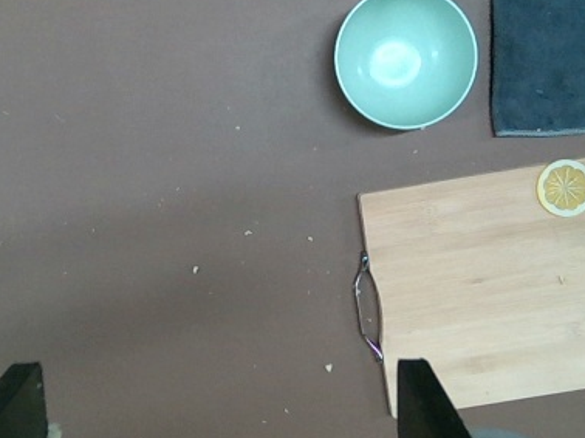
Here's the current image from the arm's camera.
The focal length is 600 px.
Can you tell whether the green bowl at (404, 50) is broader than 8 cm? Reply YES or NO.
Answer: YES
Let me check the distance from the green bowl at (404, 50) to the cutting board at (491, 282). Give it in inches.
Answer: Around 9.9 in.
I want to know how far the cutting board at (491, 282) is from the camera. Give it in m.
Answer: 0.605 m, roughly.
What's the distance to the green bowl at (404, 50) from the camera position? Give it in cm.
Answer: It's 59.3 cm away.
